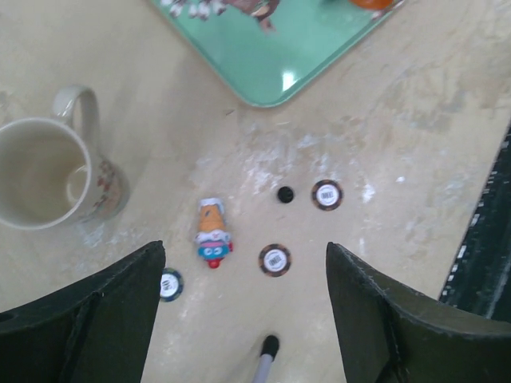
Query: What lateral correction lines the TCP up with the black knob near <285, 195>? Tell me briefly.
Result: Looks like 36 mm right.
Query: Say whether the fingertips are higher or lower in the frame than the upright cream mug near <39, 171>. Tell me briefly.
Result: In the frame, the fingertips appear lower than the upright cream mug near <39, 171>.
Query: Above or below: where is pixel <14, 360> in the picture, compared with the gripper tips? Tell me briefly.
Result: In the picture, pixel <14, 360> is below the gripper tips.
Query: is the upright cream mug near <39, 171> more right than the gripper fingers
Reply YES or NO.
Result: NO.
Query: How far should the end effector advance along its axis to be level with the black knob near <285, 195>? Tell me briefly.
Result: 200 mm along the approach axis.
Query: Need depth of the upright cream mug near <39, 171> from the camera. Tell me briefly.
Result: About 324 mm from the camera.
